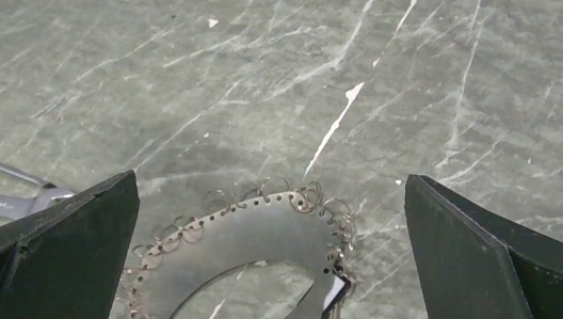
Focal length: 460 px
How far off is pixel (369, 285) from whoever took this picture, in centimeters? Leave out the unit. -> 33
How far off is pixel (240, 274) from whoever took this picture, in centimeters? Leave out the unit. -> 36
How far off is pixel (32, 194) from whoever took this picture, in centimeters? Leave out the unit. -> 43
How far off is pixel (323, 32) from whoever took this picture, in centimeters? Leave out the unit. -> 44
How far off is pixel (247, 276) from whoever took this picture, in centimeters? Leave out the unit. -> 35
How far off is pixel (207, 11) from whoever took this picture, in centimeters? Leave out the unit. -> 49
